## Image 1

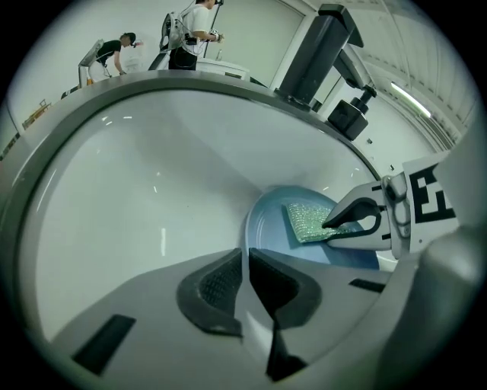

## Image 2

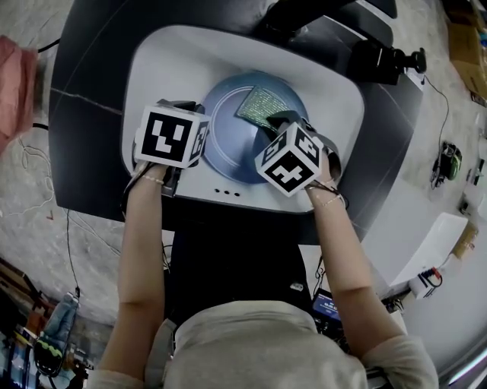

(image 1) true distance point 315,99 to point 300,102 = 387.0 centimeters
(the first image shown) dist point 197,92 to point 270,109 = 8.1 centimeters
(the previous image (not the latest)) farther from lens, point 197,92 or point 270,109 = Point 270,109
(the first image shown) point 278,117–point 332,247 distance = 21.3 centimeters
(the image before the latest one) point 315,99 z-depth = 234.9 centimeters
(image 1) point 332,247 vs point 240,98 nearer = Point 240,98
